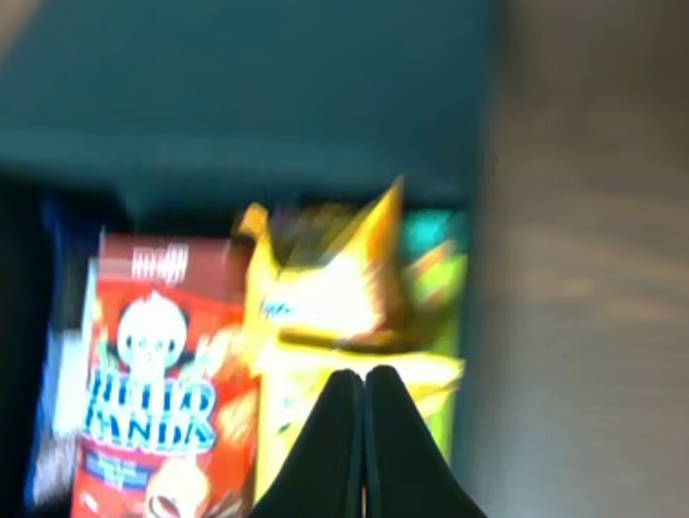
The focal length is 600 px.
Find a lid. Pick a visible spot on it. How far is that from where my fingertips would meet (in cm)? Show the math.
Where the fingertips would meet: pixel (353, 413), depth ≈ 9.5 cm
Lid: pixel (253, 44), depth ≈ 22.3 cm
Forward = object depth − fingertip depth = 22.3 − 9.5 = 12.8 cm
Right of the fingertips ≈ -3.8 cm
Down from the fingertips ≈ -9.1 cm
Total distance = √(forward² + right² + down²) = √(12.8² + (-3.8)² + (-9.1)²) = 16.2 cm
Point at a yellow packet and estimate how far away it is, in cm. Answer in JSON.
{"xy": [296, 368], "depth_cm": 21.0}
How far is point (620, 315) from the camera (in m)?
0.25
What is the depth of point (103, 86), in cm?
22.1
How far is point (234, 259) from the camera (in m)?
0.23
